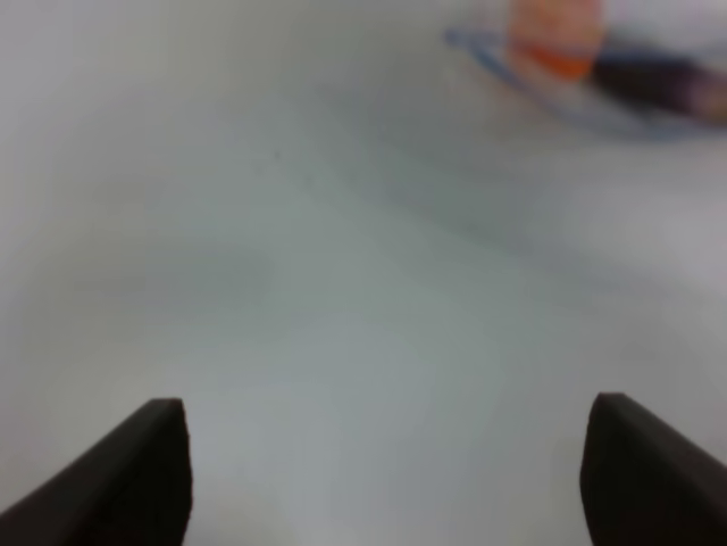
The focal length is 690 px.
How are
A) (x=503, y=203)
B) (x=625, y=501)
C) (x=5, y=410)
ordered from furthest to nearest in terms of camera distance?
(x=503, y=203) > (x=5, y=410) > (x=625, y=501)

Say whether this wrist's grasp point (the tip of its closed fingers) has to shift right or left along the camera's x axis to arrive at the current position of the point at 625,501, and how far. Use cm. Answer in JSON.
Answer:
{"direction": "right", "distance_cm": 3.6}

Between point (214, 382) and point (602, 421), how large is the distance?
33.9 centimetres

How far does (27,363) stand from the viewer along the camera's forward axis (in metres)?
0.419

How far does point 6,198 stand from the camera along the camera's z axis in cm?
48.4

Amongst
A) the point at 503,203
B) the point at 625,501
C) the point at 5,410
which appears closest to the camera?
the point at 625,501

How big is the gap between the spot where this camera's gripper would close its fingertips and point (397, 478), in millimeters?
284

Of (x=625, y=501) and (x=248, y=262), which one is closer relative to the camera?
(x=625, y=501)

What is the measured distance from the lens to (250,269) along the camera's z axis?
1.557 ft

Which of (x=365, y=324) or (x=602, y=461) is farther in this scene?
(x=365, y=324)

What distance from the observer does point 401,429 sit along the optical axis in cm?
41.4

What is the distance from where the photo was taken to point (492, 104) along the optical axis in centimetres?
58.1

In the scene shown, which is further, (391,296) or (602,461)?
(391,296)

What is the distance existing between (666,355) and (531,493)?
143 mm

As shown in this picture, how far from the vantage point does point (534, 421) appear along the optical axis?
425mm

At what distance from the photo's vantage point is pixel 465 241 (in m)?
0.507

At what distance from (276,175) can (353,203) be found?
62 mm

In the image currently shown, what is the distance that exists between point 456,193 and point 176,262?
0.213m

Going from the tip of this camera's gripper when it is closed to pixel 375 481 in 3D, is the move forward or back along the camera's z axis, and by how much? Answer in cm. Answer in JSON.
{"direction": "forward", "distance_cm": 26.9}

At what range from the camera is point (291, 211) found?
0.504 m

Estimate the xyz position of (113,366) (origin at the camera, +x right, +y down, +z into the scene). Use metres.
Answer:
(-0.157, 0.055, 0.423)

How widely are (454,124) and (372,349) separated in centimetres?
22.1

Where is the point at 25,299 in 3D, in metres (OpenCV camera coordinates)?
(-0.220, 0.014, 0.444)

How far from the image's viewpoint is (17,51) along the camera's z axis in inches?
21.90

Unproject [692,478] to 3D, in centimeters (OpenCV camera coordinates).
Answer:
(4.2, 2.6, 9.1)

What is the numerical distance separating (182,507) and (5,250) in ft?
1.334

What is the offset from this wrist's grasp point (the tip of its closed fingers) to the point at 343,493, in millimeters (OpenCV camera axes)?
(-18, 91, 264)
